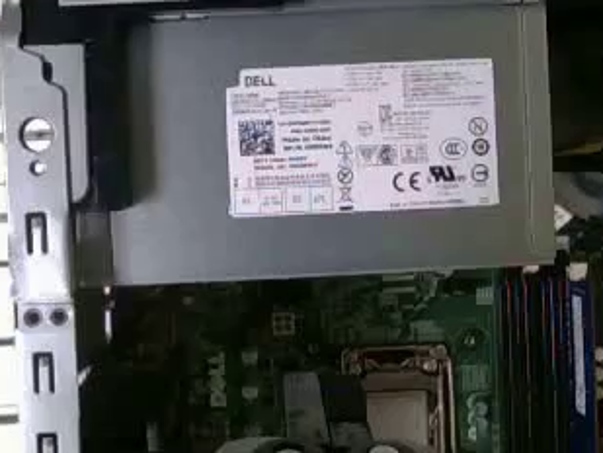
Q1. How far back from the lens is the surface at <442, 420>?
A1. 14.9 inches

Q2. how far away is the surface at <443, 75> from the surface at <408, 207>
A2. 1.6 inches

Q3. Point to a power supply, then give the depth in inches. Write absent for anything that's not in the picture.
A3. <315, 159>, 8.8 inches

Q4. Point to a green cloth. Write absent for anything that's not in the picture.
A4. absent

